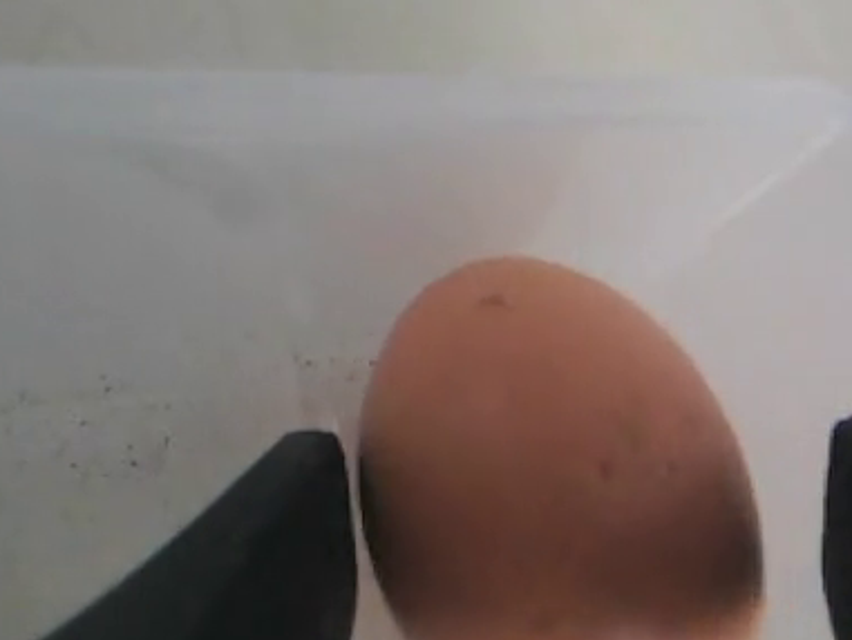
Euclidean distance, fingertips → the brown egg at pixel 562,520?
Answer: 0.015 metres.
